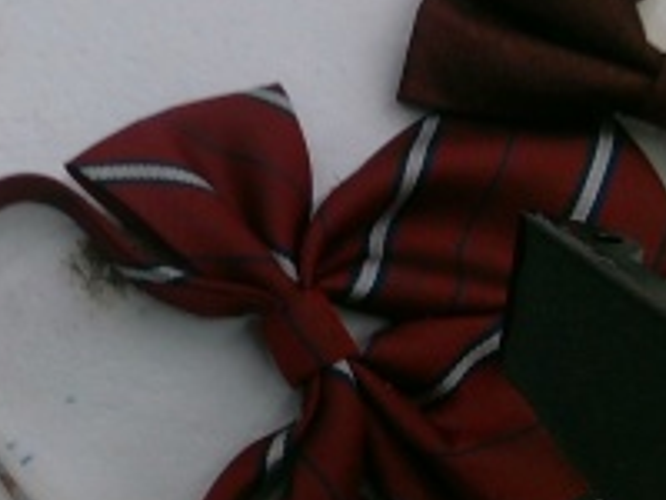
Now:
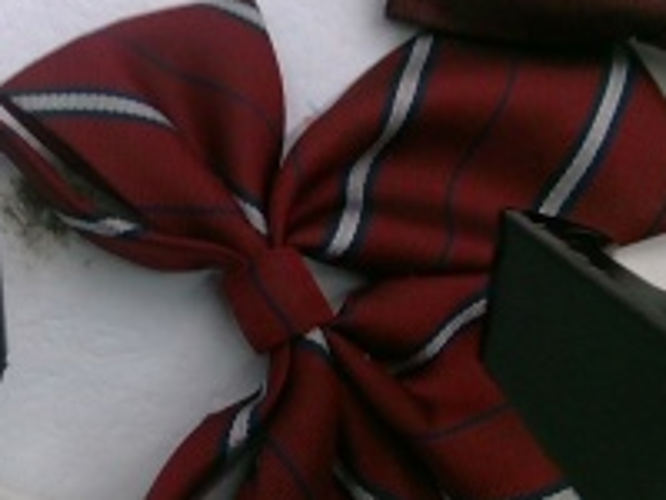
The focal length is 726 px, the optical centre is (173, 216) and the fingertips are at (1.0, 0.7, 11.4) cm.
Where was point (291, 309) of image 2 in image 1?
[320, 343]
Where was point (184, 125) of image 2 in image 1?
[225, 189]
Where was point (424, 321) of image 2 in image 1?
[441, 357]
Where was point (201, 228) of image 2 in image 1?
[240, 273]
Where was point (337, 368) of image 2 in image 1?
[363, 395]
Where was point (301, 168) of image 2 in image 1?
[327, 223]
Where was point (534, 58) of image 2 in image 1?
[530, 132]
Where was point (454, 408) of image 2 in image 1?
[473, 436]
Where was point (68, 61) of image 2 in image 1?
[127, 140]
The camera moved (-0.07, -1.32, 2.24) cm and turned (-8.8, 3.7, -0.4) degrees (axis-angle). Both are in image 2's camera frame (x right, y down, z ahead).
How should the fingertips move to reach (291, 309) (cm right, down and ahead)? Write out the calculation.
Same point in image 1: (320, 343)
Lens distortion: small
Corrected for the turn = (320, 343) rotated by (8.8, -3.7, 0.4) degrees = (269, 230)
Parallax in y = 230 - 309 = -79 px
Pixels from centre = 230 - 216 = 14 px
Depth = (focal length * move down - pixels from centre * move ahead) / parallax = (726 * (-1.32) - 14 * 2.24) / (-79) = (-958.32 - 31.36) / (-79) = -989.68 / (-79) = 12.5 cm
Right of the camera = (x - centre x) * depth / focal length = (291 - 173) * 12.5 / 726 = 2.0 cm
Down from the camera = (y - centre y) * depth / focal length = (309 - 216) * 12.5 / 726 = 1.6 cm
From the fingertips = (right, down, depth) - fingertips = (2.0, 1.6, 12.5) - (1.0, 0.7, 11.4) = (1.0, 0.9, 1.1) cm
Between the fingers? maybe
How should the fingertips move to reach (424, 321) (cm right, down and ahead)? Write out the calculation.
Same point in image 1: (441, 357)
Lens distortion: small
Corrected for the turn = (441, 357) rotated by (8.8, -3.7, 0.4) degrees = (384, 244)
Parallax in y = 244 - 321 = -77 px
Pixels from centre = 244 - 216 = 28 px
Depth = (focal length * move down - pixels from centre * move ahead) / parallax = (726 * (-1.32) - 28 * 2.24) / (-77) = (-958.32 - 62.72) / (-77) = -1021.04 / (-77) = 13.3 cm
Right of the camera = (x - centre x) * depth / focal length = (424 - 173) * 13.3 / 726 = 4.6 cm
Down from the camera = (y - centre y) * depth / focal length = (321 - 216) * 13.3 / 726 = 1.9 cm
From the fingertips = (right, down, depth) - fingertips = (4.6, 1.9, 13.3) - (1.0, 0.7, 11.4) = (3.6, 1.2, 1.9) cm
Between the fingers? maybe
